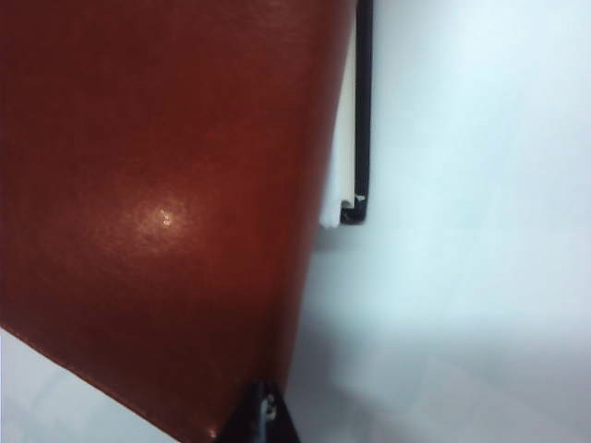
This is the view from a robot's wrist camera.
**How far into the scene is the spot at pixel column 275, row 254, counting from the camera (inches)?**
4 inches

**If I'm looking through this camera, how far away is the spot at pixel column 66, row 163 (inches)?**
5 inches

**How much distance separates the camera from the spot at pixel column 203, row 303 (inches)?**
4 inches

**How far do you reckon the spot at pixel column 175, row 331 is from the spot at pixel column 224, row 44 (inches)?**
3 inches

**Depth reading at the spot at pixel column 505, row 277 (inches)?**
4 inches

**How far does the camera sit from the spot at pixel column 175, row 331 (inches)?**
4 inches

